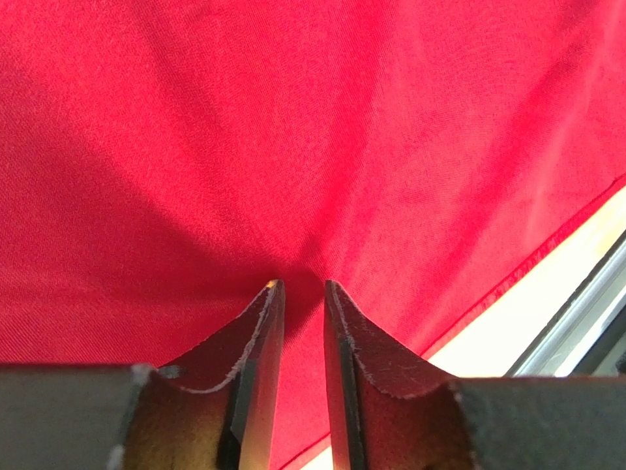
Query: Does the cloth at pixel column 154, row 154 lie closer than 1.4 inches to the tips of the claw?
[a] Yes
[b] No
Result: b
